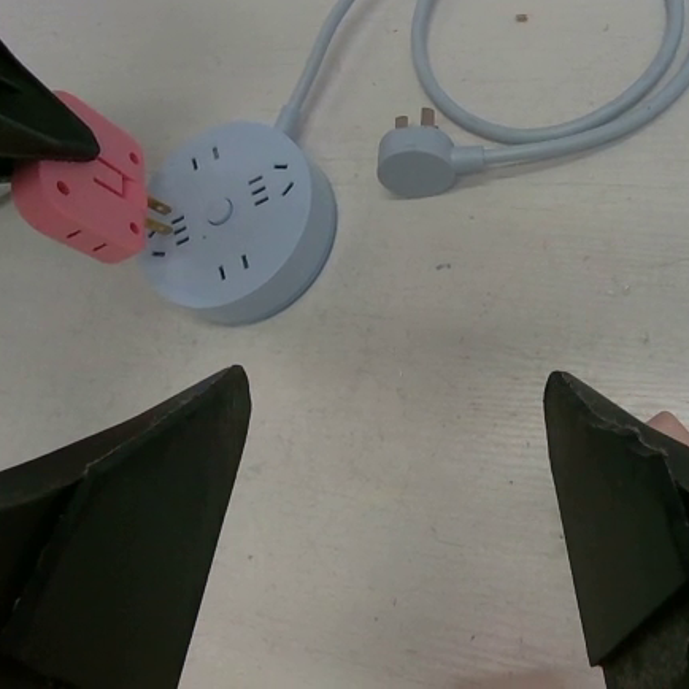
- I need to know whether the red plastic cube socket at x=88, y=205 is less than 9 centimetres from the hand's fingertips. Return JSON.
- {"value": false}
